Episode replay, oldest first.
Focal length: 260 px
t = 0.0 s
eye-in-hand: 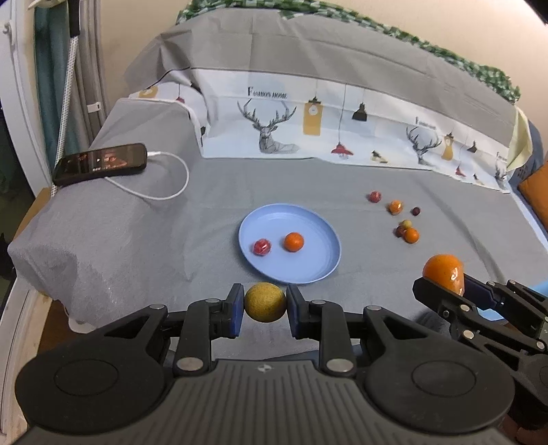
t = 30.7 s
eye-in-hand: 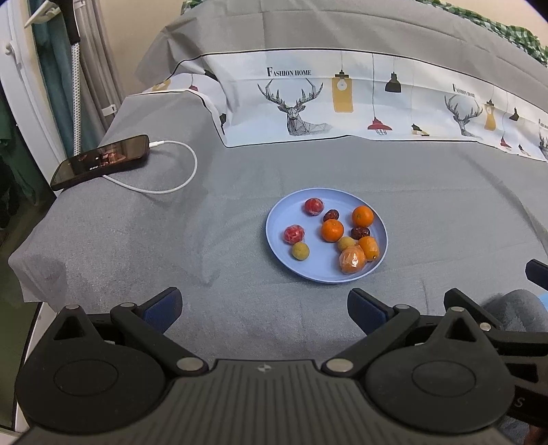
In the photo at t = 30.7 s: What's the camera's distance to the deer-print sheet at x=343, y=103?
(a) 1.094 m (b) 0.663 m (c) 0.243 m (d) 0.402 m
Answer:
b
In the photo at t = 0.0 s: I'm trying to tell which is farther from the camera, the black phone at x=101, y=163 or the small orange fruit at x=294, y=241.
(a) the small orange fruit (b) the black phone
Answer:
a
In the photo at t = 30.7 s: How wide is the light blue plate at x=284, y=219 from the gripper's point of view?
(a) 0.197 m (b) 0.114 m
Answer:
a
